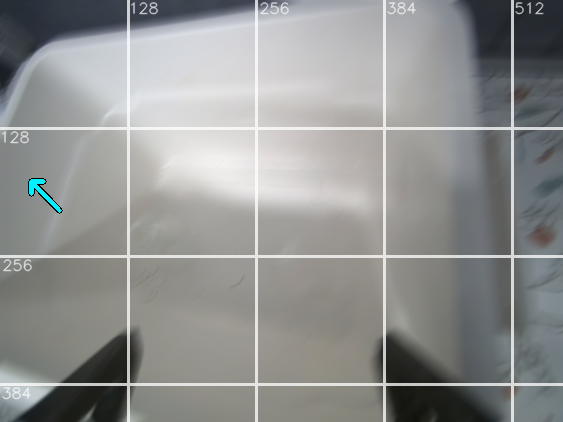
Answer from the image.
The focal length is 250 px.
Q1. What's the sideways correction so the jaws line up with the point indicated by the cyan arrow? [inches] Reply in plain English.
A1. 7.8 inches to the left.

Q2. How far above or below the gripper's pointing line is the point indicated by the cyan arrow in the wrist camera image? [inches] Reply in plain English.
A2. Just 0.2 inches up.

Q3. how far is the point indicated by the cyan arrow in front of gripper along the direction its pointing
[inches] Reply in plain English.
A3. Approx. 5.7 inches.

